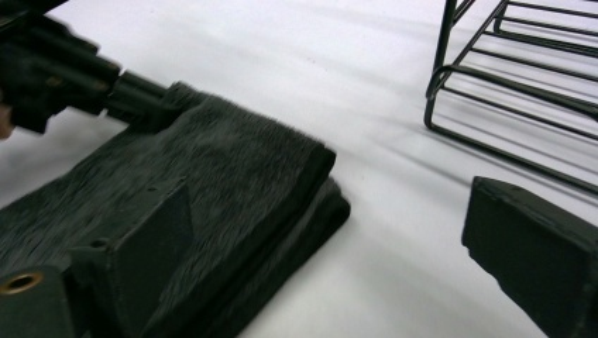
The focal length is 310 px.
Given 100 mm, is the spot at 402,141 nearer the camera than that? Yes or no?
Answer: No.
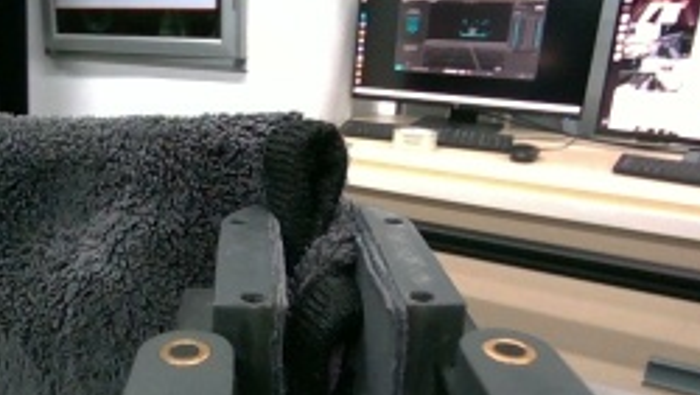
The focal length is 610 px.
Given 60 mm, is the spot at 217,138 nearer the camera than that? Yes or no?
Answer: No.
